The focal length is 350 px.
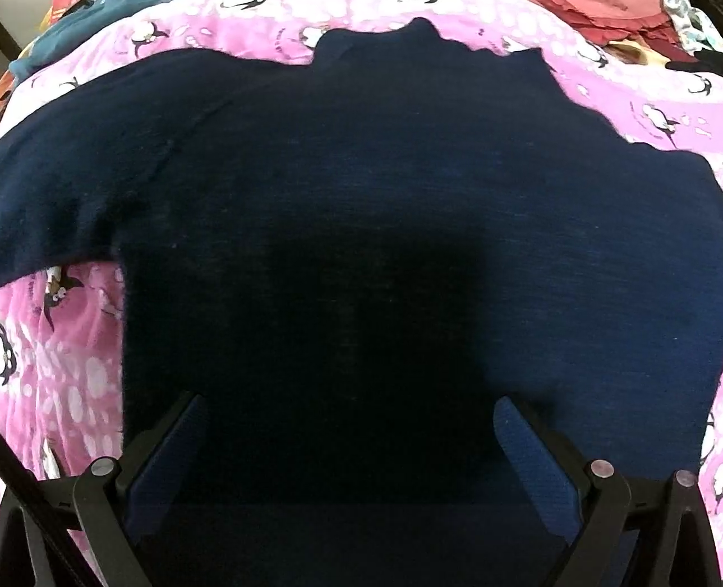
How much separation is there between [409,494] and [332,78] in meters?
0.220

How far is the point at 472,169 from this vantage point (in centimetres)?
14.5

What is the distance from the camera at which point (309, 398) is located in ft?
0.466

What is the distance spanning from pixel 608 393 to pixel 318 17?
370mm

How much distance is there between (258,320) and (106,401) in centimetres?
11.0

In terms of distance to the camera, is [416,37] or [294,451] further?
[416,37]

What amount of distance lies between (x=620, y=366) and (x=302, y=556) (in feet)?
0.593

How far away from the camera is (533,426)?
0.086m

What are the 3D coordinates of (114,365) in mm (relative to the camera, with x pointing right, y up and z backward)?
(-136, -40, -151)

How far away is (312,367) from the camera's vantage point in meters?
0.143

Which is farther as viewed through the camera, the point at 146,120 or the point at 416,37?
the point at 416,37

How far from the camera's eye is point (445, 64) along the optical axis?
185 millimetres

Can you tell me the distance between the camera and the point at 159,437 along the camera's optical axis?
0.077 meters

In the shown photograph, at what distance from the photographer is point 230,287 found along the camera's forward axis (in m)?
0.143

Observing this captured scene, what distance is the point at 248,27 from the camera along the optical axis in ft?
0.797

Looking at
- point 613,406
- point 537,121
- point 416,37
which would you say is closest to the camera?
point 613,406

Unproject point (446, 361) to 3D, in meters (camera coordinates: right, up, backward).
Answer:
(0.036, -0.029, -0.141)

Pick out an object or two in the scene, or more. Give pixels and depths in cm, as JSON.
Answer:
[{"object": "dark navy knitted sweater", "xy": [359, 199], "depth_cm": 14.2}]
